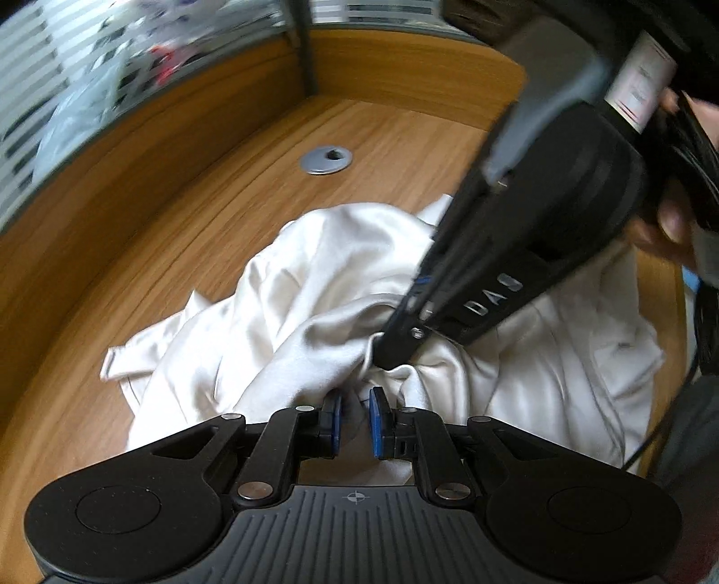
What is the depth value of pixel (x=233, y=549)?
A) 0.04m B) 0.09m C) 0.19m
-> A
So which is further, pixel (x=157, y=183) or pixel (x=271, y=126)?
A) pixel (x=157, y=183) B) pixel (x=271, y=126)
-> B
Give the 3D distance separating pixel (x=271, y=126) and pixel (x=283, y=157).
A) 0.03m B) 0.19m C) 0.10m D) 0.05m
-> C
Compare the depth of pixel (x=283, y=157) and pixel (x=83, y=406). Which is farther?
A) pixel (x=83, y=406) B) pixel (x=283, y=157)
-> B
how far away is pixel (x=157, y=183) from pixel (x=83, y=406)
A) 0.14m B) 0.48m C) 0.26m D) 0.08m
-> C
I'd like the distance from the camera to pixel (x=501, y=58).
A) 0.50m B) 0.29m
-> B
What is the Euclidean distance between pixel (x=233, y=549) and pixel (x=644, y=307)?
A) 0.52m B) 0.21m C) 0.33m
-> C
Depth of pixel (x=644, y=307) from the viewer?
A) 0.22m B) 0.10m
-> A
